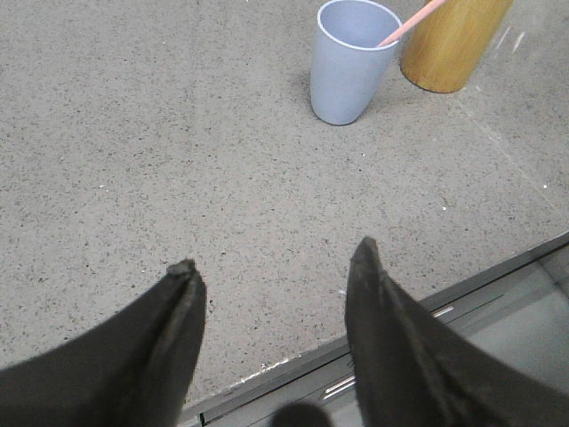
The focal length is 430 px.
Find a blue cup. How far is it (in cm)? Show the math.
Location: (348, 64)
Opposite edges: (312, 57), (386, 67)
Apparent size = sqrt((386 - 312)^2 + (67 - 57)^2) = 75 px
Real size: about 6.9 cm
Distance = focal length * real size / apparent size = 430 * 6.9 / 75 = 39.6 cm
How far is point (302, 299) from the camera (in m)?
0.346
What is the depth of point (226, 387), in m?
0.304
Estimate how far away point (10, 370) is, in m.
0.066
